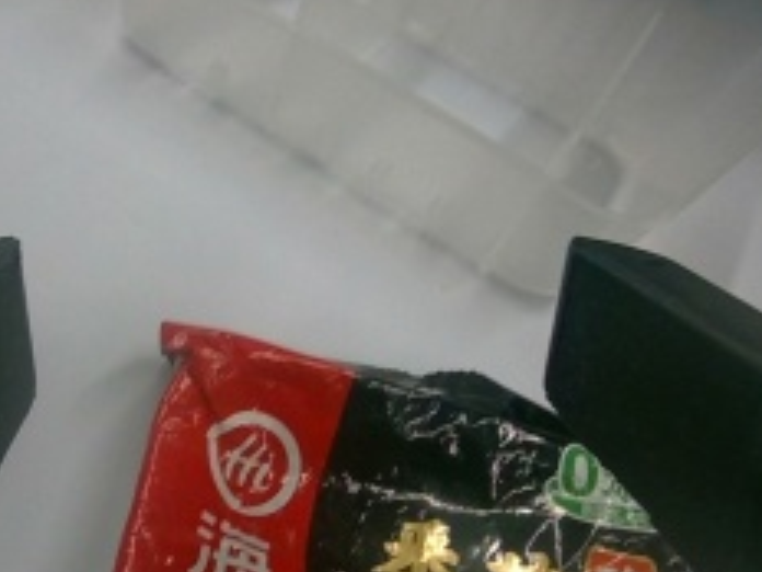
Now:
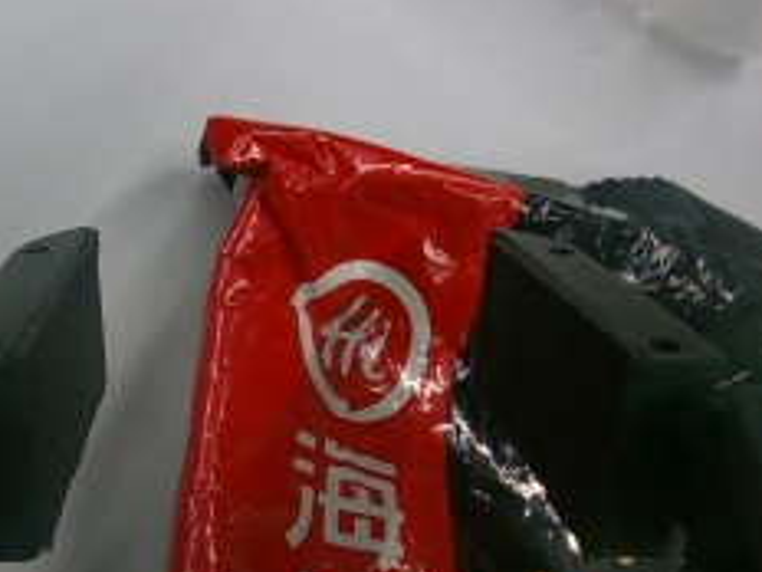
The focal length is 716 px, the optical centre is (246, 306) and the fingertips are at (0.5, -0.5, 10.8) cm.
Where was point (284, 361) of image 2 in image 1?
[198, 468]
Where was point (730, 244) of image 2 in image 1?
[517, 414]
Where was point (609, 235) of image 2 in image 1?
[415, 402]
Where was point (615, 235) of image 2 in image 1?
[419, 403]
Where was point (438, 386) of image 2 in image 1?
[305, 497]
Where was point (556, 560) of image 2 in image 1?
out of view
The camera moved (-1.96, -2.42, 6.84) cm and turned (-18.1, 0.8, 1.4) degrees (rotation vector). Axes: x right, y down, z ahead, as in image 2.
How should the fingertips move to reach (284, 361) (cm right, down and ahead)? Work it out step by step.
Match in image 1: (198, 468)
Lens distortion: small
Without the rotation = (198, 468) rotated by (18.1, -0.8, -1.4) degrees = (190, 240)
Parallax in y = 240 - 361 = -121 px
Pixels from centre = 240 - 306 = -66 px
Depth = (focal length * move down - pixels from centre * move ahead) / parallax = (716 * (-2.42) - (-66) * 6.84) / (-121) = (-1732.72 - (-451.44)) / (-121) = -1281.28 / (-121) = 10.6 cm
Right of the camera = (x - centre x) * depth / focal length = (284 - 246) * 10.6 / 716 = 0.6 cm
Down from the camera = (y - centre y) * depth / focal length = (361 - 306) * 10.6 / 716 = 0.8 cm
Offset = (right, down, depth) - fingertips = (0.6, 0.8, 10.6) - (0.5, -0.5, 10.8) = (0.1, 1.3, -0.2) cm
Would closing now pinch that exact spot? maybe
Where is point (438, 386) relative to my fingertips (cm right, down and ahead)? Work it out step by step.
Match in image 1: (305, 497)
Lens distortion: small
Without the rotation = (305, 497) rotated by (18.1, -0.8, -1.4) degrees = (295, 265)
Parallax in x = 295 - 438 = -143 px
Pixels from centre = 295 - 246 = 49 px
Depth = (focal length * move right - pixels from centre * move ahead) / parallax = (716 * (-1.96) - 49 * 6.84) / (-143) = (-1403.36 - 335.16) / (-143) = -1738.52 / (-143) = 12.2 cm
Right of the camera = (x - centre x) * depth / focal length = (438 - 246) * 12.2 / 716 = 3.3 cm
Down from the camera = (y - centre y) * depth / focal length = (386 - 306) * 12.2 / 716 = 1.4 cm
Offset = (right, down, depth) - fingertips = (3.3, 1.4, 12.2) - (0.5, -0.5, 10.8) = (2.8, 1.9, 1.4) cm
Would closing now pinch that exact spot? no
